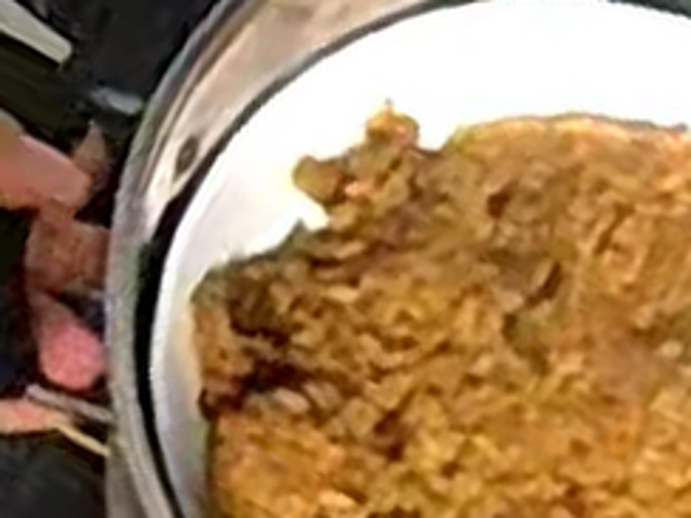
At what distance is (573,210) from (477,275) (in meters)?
0.031

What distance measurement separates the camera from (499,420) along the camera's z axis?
48.7cm

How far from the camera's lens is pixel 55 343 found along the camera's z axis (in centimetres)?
43.9

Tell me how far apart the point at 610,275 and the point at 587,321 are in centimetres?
1.3

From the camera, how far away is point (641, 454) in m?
0.490

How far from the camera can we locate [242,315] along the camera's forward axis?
1.634 feet

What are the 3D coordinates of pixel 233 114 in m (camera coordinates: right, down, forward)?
(-0.027, -0.034, 0.512)

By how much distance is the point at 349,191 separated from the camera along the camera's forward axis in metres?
0.530

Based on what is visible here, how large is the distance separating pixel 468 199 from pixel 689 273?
0.182 feet

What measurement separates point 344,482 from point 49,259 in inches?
3.25

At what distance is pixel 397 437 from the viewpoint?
473mm

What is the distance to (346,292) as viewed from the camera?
498mm

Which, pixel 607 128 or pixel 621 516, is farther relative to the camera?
pixel 607 128

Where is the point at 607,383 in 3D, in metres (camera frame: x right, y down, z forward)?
(0.060, 0.029, 0.498)

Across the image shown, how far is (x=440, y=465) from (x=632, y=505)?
45mm

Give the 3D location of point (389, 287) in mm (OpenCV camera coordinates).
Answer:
(10, 7, 500)

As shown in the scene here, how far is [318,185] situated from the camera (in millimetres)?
533

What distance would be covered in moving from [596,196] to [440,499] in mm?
93

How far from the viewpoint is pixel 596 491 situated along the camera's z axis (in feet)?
1.587
